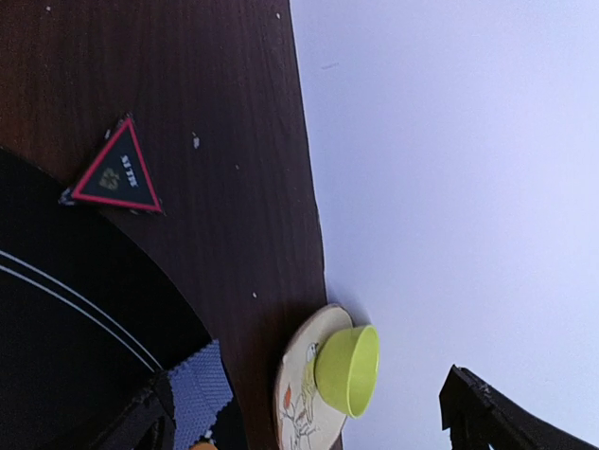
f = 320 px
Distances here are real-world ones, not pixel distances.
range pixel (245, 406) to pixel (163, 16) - 13 inches
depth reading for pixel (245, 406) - 10 inches
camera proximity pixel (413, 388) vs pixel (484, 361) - pixel (484, 361)
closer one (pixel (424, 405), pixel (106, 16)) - pixel (106, 16)
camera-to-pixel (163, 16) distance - 7 inches
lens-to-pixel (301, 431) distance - 12 inches
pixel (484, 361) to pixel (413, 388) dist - 4 inches
